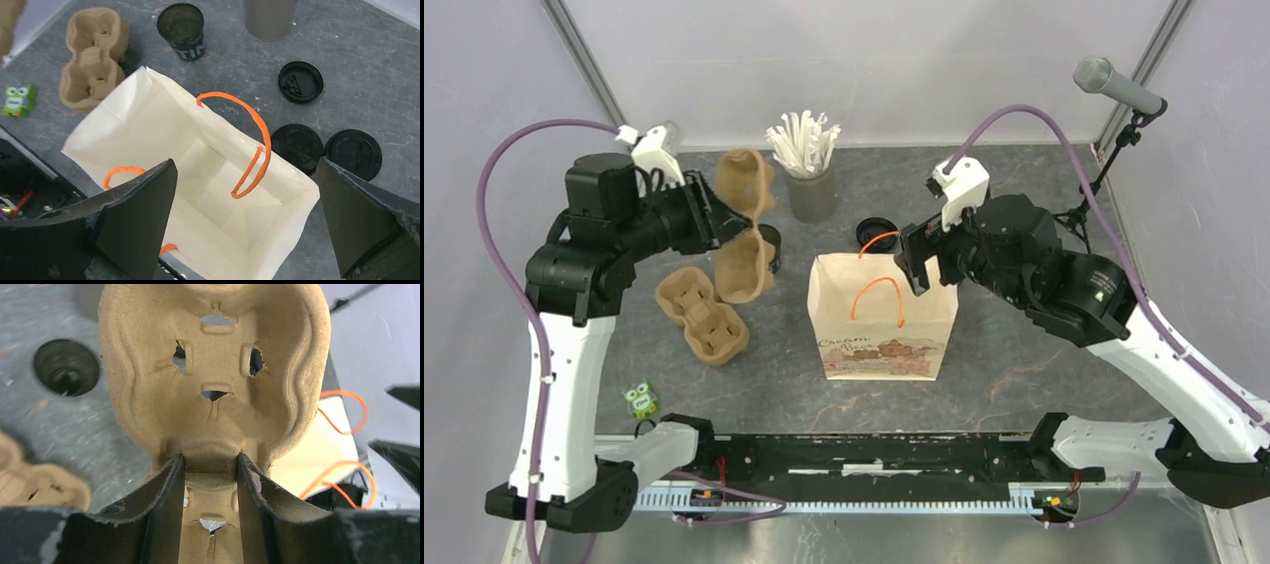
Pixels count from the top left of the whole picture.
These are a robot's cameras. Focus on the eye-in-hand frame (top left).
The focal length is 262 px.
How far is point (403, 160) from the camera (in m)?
0.504
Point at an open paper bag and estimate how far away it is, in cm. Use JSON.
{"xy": [193, 171], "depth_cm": 50.1}
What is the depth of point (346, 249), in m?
0.105
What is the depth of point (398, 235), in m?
0.069
